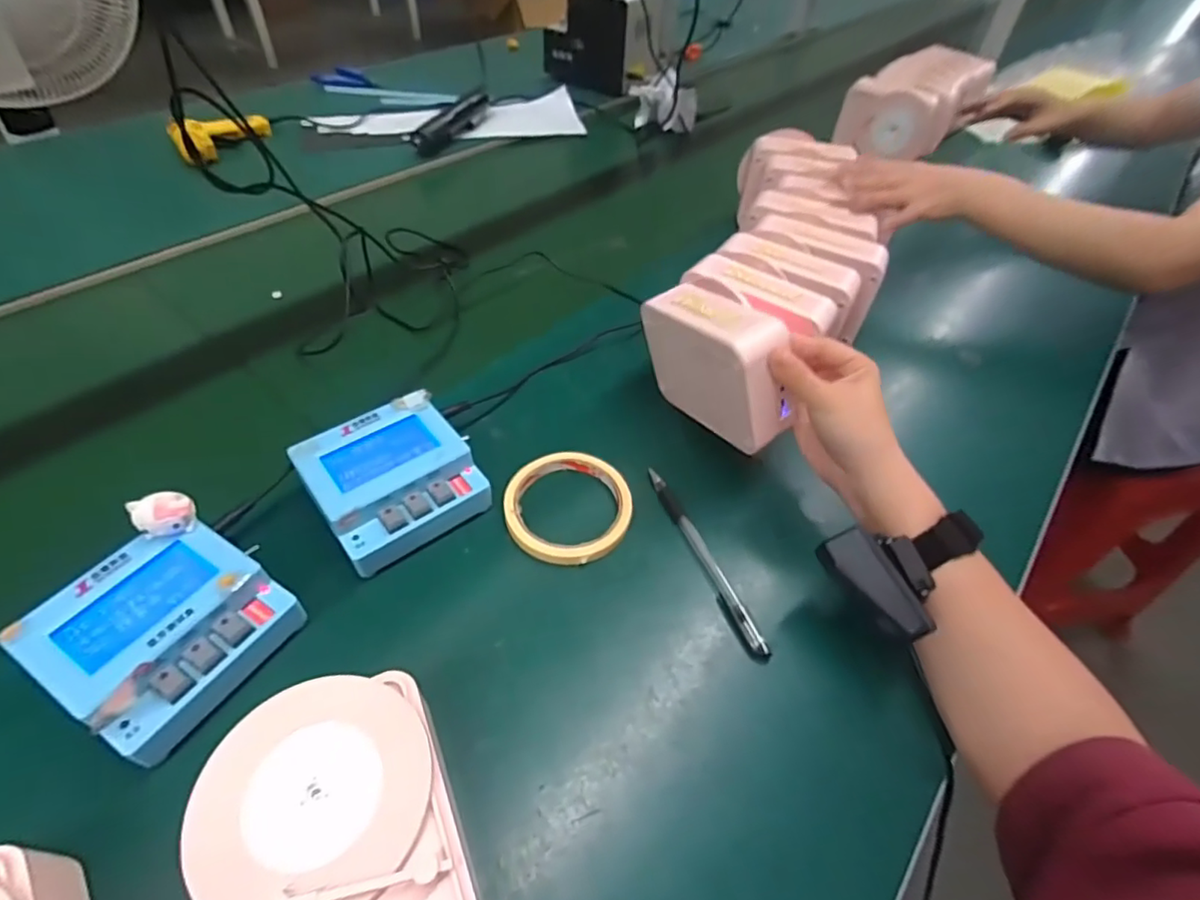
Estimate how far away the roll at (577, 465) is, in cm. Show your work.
Edges: (503, 508), (633, 508)
Physical span parallel to the image plane: about 9.5 cm
Span in the image = 633 - 503 = 130 px
Focal length: about 580 px
Depth = focal length * physical span / span in the image = 580 * 9.5 / 130 = 42.4 cm
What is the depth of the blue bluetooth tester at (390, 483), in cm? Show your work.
Edges: (325, 519), (466, 438)
Physical span parallel to the image plane: about 11.3 cm
Span in the image = sqrt((466 - 325)^2 + (519 - 438)^2) = 163 px
Depth = focal length * physical span / span in the image = 580 * 11.3 / 163 = 40.2 cm
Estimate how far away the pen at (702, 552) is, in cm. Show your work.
Edges: (652, 468), (765, 659)
Physical span parallel to the image plane: about 15.6 cm
Span in the image = sqrt((765 - 652)^2 + (659 - 468)^2) = 222 px
Depth = focal length * physical span / span in the image = 580 * 15.6 / 222 = 40.8 cm
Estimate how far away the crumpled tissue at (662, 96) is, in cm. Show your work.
Edges: (627, 93), (696, 93)
Physical span parallel to the image plane: about 11.5 cm
Span in the image = 696 - 627 = 69 px
Depth = focal length * physical span / span in the image = 580 * 11.5 / 69 = 96.7 cm
